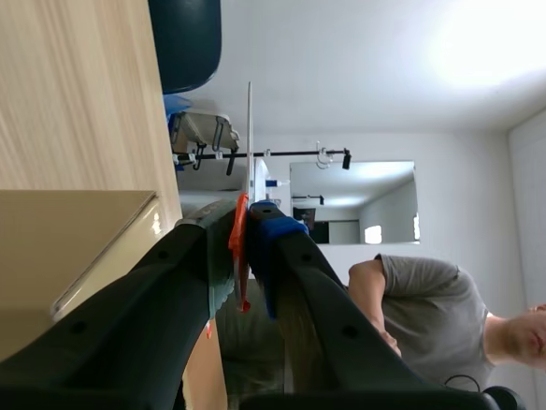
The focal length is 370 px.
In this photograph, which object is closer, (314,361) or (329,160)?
(314,361)

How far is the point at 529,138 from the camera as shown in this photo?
2.176 m

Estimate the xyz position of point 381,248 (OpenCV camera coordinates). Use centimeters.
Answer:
(72.2, 28.8, 241.3)

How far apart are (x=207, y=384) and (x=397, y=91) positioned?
171.0 cm

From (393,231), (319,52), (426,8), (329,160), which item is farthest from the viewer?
(393,231)

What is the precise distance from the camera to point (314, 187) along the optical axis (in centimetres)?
274.6

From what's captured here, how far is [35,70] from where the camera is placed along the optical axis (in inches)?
10.01

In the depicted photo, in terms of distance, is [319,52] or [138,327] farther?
[319,52]

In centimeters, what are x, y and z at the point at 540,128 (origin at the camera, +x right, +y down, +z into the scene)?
(157.2, -44.8, 208.5)

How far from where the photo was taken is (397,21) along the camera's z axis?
1.364 metres

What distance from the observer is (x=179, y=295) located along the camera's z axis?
8.5cm

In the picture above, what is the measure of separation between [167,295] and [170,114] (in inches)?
78.03

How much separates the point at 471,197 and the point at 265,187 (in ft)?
4.465

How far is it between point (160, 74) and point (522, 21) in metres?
1.465

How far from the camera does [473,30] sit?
4.609ft

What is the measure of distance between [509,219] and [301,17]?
1908 mm

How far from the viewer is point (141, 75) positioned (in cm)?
43.6

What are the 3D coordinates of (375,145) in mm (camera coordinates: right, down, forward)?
(693, -403, 2463)

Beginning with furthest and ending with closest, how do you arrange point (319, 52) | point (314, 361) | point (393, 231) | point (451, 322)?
point (393, 231), point (319, 52), point (451, 322), point (314, 361)

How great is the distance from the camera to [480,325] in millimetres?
934

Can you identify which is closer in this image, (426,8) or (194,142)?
(426,8)

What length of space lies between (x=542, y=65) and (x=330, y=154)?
1049 millimetres

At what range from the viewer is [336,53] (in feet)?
5.196
